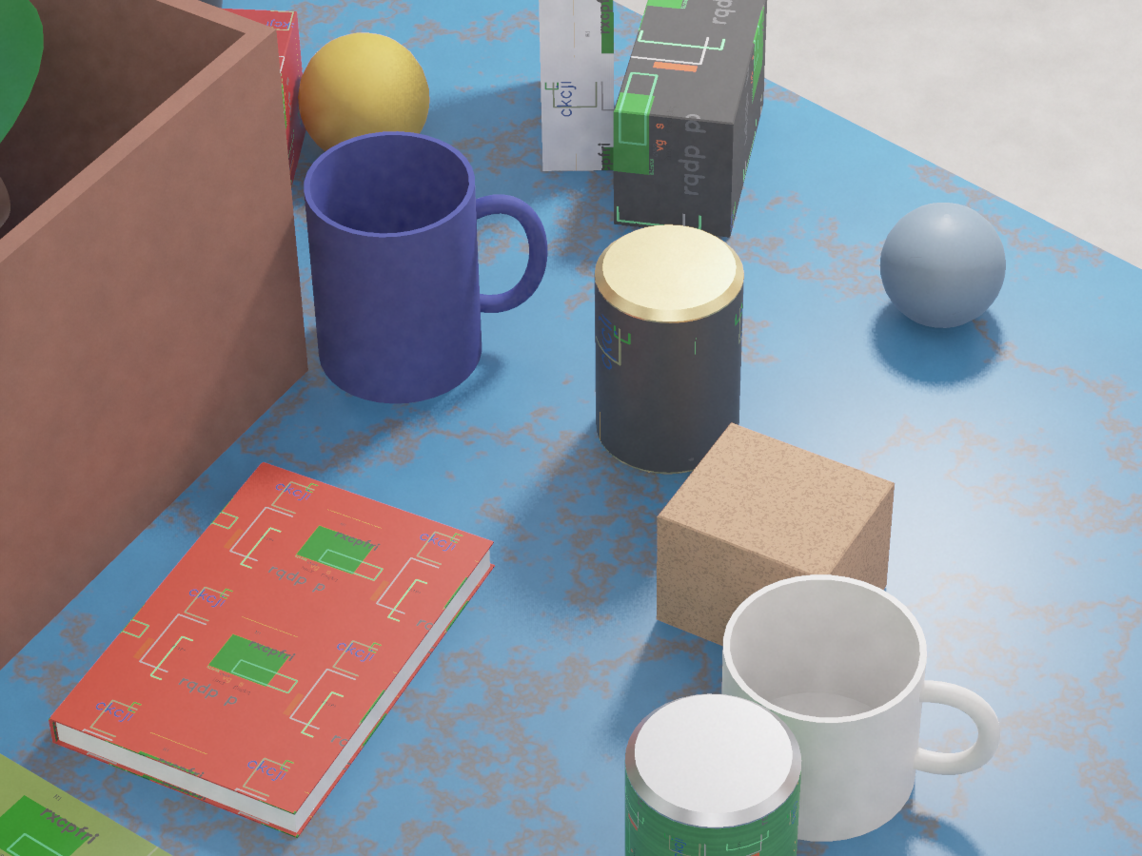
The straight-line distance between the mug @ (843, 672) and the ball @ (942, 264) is 27 centimeters.
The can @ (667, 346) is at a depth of 151 centimeters.
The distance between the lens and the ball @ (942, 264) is 161 centimeters.
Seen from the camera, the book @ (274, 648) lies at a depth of 147 centimeters.
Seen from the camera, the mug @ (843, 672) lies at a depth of 145 centimeters.
